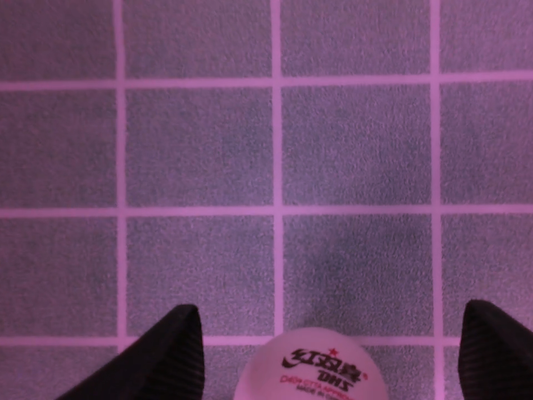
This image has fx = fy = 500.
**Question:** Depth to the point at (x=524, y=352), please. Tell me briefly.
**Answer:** It's roughly 8.5 centimetres from the lens.

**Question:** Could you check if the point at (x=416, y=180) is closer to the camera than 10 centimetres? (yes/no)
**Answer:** no

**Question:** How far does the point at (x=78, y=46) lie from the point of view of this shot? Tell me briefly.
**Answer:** Estimated at 16.5 centimetres.

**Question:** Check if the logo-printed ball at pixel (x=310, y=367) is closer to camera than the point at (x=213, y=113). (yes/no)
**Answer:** yes

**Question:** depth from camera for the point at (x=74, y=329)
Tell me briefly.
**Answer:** Somewhere near 16.0 centimetres.

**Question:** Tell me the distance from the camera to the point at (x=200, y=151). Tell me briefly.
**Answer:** It's roughly 15.8 centimetres from the lens.

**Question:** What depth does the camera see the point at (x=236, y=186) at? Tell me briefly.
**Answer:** Roughly 15.6 centimetres from the viewpoint.

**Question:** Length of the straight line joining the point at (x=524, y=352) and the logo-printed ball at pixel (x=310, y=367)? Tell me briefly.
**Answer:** The distance is about 4.9 centimetres.

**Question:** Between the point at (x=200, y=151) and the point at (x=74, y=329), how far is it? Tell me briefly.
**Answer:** Straight line: 6.7 centimetres.

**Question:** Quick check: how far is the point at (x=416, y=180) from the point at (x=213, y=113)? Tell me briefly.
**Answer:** I get 6.6 centimetres.

